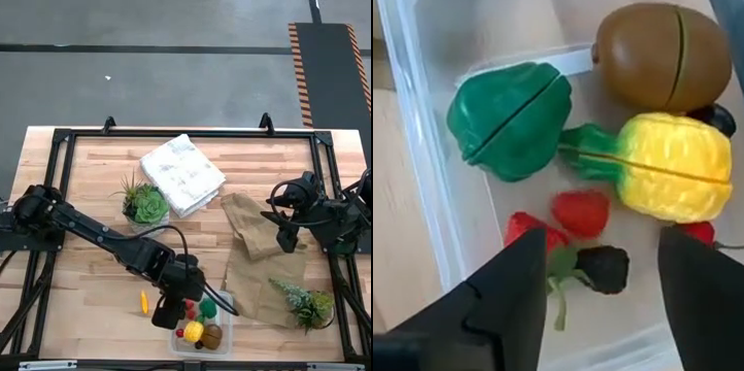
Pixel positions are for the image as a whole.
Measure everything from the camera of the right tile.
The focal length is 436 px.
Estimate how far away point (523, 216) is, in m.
0.201
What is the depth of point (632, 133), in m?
0.192
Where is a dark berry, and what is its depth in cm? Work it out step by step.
Pixel: (607, 268)
Edge pixels: (576, 266), (627, 271)
Span in pixels = sqrt((627 - 576)**2 + (271 - 266)**2) = 51 px
Real span ~ 2.4 cm
Depth = focal length * real span / span in pixels = 436 * 2.4 / 51 = 20.5 cm
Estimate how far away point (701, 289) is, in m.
0.081
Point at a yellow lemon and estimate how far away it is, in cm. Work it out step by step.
Pixel: (678, 169)
Edge pixels: (576, 167), (732, 167)
Span in pixels = 732 - 576 = 156 px
Real span ~ 7.0 cm
Depth = focal length * real span / span in pixels = 436 * 7.0 / 156 = 19.6 cm
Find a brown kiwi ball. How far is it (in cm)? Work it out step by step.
Pixel: (661, 56)
Edge pixels: (593, 58), (731, 58)
Span in pixels = 731 - 593 = 138 px
Real span ~ 6.4 cm
Depth = focal length * real span / span in pixels = 436 * 6.4 / 138 = 20.2 cm
